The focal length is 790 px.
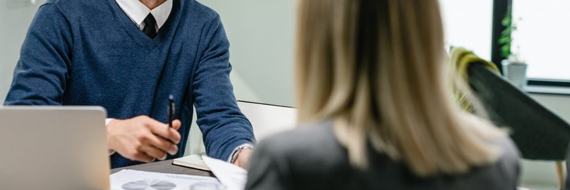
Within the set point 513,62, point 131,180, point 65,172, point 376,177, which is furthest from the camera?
point 513,62

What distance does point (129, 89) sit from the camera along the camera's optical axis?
206 cm

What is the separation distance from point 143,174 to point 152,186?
0.35 feet

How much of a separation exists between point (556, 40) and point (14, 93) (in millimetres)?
3198

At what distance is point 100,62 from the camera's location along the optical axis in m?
2.04

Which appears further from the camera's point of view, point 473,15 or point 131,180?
point 473,15

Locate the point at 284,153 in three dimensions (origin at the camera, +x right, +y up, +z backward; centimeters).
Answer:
(0, -6, -81)

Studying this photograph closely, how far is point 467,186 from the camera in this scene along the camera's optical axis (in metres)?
0.87

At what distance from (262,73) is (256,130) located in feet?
7.64

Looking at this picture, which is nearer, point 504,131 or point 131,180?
point 504,131

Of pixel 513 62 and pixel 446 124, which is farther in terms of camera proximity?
pixel 513 62

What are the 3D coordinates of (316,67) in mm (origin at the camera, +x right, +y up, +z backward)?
(35, 31, -879)

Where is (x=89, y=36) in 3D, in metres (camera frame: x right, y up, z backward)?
(-0.51, 0.15, -2.04)

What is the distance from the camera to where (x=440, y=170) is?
0.85 m

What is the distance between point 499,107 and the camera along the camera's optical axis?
1681 mm

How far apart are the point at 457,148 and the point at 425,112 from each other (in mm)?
54

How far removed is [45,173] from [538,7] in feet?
11.5

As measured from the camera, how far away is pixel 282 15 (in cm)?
428

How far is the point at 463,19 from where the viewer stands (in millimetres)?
4365

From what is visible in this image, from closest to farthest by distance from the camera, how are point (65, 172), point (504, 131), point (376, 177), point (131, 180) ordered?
point (376, 177) < point (504, 131) < point (65, 172) < point (131, 180)

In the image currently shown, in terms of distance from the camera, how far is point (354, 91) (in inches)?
34.2

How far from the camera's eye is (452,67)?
165 cm

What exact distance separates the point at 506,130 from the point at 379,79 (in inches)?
9.9
